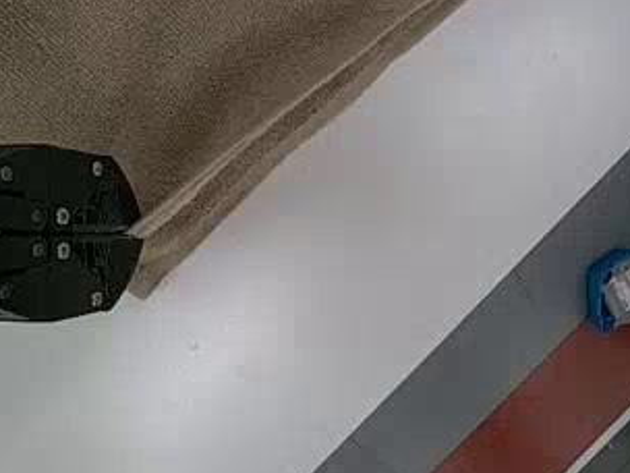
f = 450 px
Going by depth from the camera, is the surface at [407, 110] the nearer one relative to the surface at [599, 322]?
yes
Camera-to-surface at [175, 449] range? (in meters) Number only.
0.30
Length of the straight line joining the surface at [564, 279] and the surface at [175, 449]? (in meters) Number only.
1.81
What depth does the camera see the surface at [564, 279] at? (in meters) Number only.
1.77
